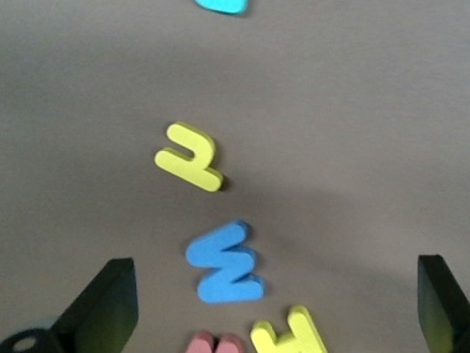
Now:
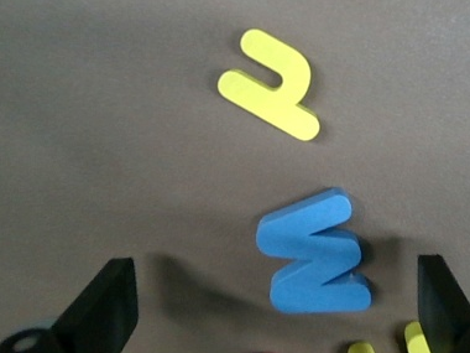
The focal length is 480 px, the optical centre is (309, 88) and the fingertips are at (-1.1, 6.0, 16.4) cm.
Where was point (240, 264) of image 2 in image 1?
[175, 273]
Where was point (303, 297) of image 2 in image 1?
[220, 292]
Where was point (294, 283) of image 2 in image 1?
[213, 283]
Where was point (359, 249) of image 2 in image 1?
[253, 259]
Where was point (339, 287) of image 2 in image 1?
[242, 285]
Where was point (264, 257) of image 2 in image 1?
[191, 267]
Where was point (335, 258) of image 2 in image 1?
[238, 265]
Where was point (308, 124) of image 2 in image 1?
[213, 181]
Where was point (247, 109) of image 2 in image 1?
[173, 173]
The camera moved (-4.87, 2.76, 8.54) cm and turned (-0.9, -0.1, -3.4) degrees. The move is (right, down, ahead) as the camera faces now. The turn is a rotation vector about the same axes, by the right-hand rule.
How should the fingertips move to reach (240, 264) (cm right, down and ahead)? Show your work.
In image 1: (175, 273)
Lens distortion: small
Without the rotation = (175, 273) rotated by (0.9, 0.1, 3.4) degrees = (166, 256)
Parallax in x = 166 − 240 = -74 px
Pixels from centre = 166 − 309 = -143 px
Depth = (focal length × move right − pixels from centre × move ahead) ÷ parallax = (480 × (-4.87) − (-143) × 8.54) ÷ (-74) = (-2337.6 − (-1221.22)) ÷ (-74) = -1116.38 ÷ (-74) = 15.1 cm
Right of the camera = (x − centre x) × depth ÷ focal length = (240 − 309) × 15.1 ÷ 480 = -2.2 cm
Down from the camera = (y − centre y) × depth ÷ focal length = (264 − 88) × 15.1 ÷ 480 = 5.5 cm
Offset = (right, down, depth) − fingertips = (-2.2, 5.5, 15.1) − (-1.1, 6.0, 16.4) = (-1.1, -0.5, -1.3) cm
Between the fingers? yes
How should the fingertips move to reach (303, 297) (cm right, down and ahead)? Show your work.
In image 1: (220, 292)
Lens distortion: small
Without the rotation = (220, 292) rotated by (0.9, 0.1, 3.4) degrees = (210, 278)
Parallax in x = 210 − 303 = -93 px
Pixels from centre = 210 − 309 = -99 px
Depth = (focal length × move right − pixels from centre × move ahead) ÷ parallax = (480 × (-4.87) − (-99) × 8.54) ÷ (-93) = (-2337.6 − (-845.46)) ÷ (-93) = -1492.14 ÷ (-93) = 16.0 cm
Right of the camera = (x − centre x) × depth ÷ focal length = (303 − 309) × 16.0 ÷ 480 = -0.2 cm
Down from the camera = (y − centre y) × depth ÷ focal length = (297 − 88) × 16.0 ÷ 480 = 7.0 cm
Offset = (right, down, depth) − fingertips = (-0.2, 7.0, 16.0) − (-1.1, 6.0, 16.4) = (0.9, 1.0, -0.4) cm
Between the fingers? maybe
